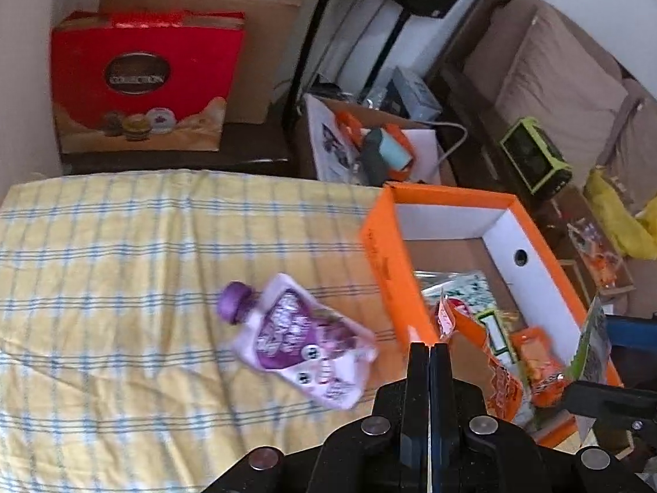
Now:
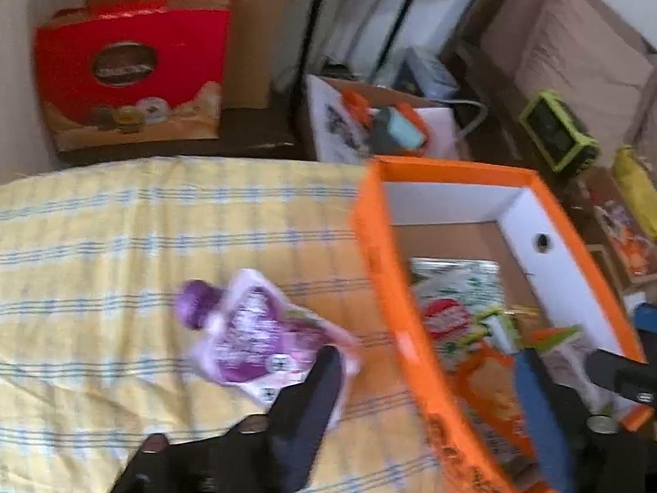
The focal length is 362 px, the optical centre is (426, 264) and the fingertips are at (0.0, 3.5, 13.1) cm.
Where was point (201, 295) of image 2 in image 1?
[241, 295]
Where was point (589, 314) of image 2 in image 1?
[562, 319]
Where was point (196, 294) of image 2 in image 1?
[237, 294]
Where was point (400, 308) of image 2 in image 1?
[416, 309]
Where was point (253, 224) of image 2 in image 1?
[276, 235]
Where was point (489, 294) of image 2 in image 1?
[486, 297]
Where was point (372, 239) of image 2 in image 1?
[382, 251]
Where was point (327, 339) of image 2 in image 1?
[350, 333]
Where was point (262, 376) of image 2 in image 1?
[298, 363]
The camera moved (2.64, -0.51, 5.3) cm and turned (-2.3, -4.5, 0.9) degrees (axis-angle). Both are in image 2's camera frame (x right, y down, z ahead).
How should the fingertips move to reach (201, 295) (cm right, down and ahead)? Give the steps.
Match in image 1: (241, 295)
Lens distortion: too large to triangulate
Depth ≈ 19.1 cm
Right of the camera ≈ -13.9 cm
Down from the camera ≈ 1.9 cm
From the fingertips = (right, down, depth) − fingertips = (-13.9, 1.9, 19.1) − (0.0, 3.5, 13.1) = (-13.9, -1.6, 6.0) cm
Would the fingertips close on that exact spot? no
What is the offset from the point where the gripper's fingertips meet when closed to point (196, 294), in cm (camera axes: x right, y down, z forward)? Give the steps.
Match in image 1: (237, 294)
Lens distortion: too large to triangulate
Depth ≈ 19.0 cm
Right of the camera ≈ -14.2 cm
Down from the camera ≈ 1.9 cm
From the fingertips = (right, down, depth) − fingertips = (-14.2, 1.9, 19.0) − (0.0, 3.5, 13.1) = (-14.2, -1.6, 5.9) cm
Would the fingertips close on that exact spot? no
